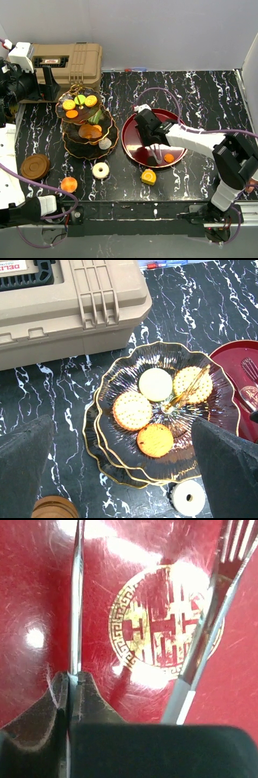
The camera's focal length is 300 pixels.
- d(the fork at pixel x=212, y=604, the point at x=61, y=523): 100 mm
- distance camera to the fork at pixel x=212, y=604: 188 mm
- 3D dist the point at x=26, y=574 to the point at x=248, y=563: 128 mm
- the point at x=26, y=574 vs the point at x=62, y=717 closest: the point at x=62, y=717
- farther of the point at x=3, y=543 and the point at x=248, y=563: the point at x=248, y=563
